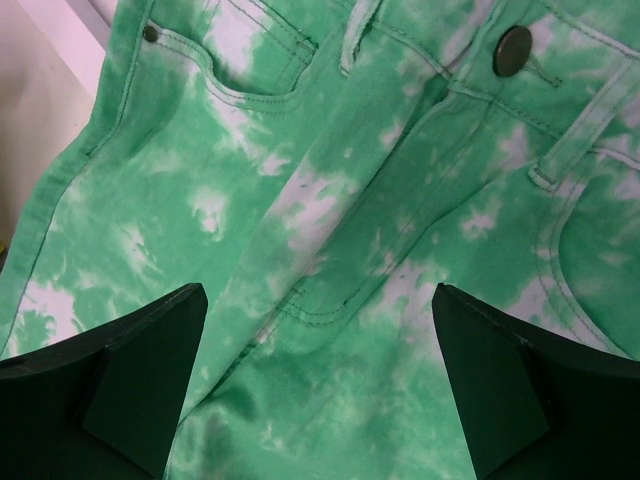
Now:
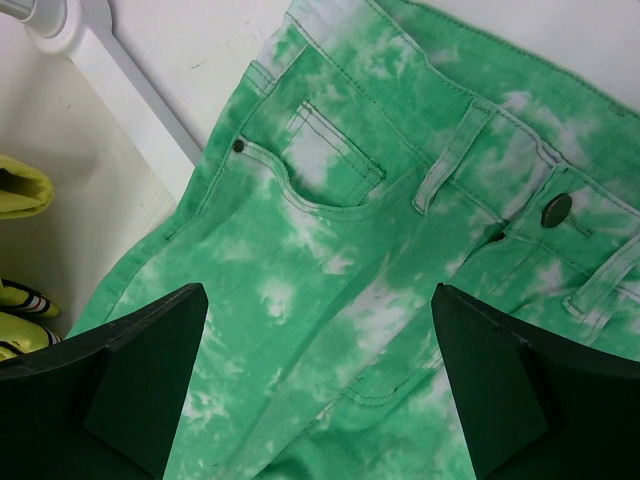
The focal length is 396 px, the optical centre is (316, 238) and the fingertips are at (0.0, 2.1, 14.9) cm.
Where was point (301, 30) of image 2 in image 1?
out of view
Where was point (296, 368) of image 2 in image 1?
[228, 284]
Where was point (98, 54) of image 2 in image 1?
out of view
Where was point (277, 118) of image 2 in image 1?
out of view
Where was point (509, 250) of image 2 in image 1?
[458, 112]
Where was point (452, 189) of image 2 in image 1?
[377, 34]
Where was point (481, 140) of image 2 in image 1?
out of view
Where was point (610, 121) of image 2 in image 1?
out of view
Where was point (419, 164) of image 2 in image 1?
[344, 18]
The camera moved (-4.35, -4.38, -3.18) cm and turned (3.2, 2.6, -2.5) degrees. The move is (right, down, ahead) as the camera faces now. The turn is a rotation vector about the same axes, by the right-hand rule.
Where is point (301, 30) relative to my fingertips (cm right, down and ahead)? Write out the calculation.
Same point in image 1: out of view, so can't triangulate
Depth by eye ≈ 21.2 cm
Right of the camera ≈ -0.8 cm
Down from the camera ≈ -11.3 cm
Offset = (right, down, depth) − fingertips = (-0.8, -11.3, 21.2) − (0.0, 2.1, 14.9) = (-0.8, -13.4, 6.3) cm
If I closed now, would that point be between the fingertips? no
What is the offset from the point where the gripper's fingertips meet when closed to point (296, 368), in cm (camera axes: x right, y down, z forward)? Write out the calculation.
Same point in image 1: (228, 284)
Lens distortion: small
Corrected for the turn = (228, 284) rotated by (-3.2, -2.6, 2.5) degrees = (206, 303)
Shift in x = 206 − 296 = -90 px
Pixels from centre = 206 − 316 = -110 px
Depth = (focal length × move right − pixels from centre × move ahead) ÷ shift = (396 × (-4.35) − (-110) × (-3.18)) ÷ (-90) = (-1722.6 − 349.8) ÷ (-90) = -2072.4 ÷ (-90) = 23.0 cm
Right of the camera = (x − centre x) × depth ÷ focal length = (296 − 316) × 23.0 ÷ 396 = -1.2 cm
Down from the camera = (y − centre y) × depth ÷ focal length = (368 − 238) × 23.0 ÷ 396 = 7.6 cm
Offset = (right, down, depth) − fingertips = (-1.2, 7.6, 23.0) − (0.0, 2.1, 14.9) = (-1.2, 5.5, 8.1) cm
If I closed now, would that point be between the fingertips? no
